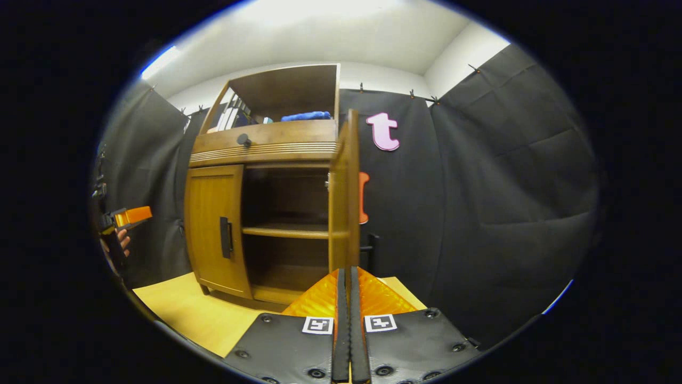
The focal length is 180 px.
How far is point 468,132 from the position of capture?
2.493 ft

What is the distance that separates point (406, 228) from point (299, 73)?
1.093m

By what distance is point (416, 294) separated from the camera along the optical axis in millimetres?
858

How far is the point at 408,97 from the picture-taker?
39.86 inches

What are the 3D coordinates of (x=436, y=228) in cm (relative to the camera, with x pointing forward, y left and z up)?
(90.1, -56.5, -22.0)

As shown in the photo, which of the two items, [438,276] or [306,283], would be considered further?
[438,276]

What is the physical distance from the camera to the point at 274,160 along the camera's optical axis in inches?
18.53

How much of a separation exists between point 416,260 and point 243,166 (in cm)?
102.0

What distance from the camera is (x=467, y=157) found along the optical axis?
31.20 inches

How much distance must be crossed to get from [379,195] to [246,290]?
827 mm

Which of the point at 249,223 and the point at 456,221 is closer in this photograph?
the point at 249,223

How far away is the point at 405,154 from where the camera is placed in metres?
0.954

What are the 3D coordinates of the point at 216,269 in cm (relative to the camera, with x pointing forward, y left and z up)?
(43.9, 45.5, -30.2)

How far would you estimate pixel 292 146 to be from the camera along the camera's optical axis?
0.469 meters

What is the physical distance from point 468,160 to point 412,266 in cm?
79.4

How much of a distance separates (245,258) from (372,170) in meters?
0.797

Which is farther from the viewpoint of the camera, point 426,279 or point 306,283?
point 426,279

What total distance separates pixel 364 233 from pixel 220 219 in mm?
721

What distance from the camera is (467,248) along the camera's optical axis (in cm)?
73.1

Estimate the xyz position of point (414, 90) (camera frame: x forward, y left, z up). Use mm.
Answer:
(1050, -589, 979)

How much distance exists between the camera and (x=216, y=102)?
20.62 inches
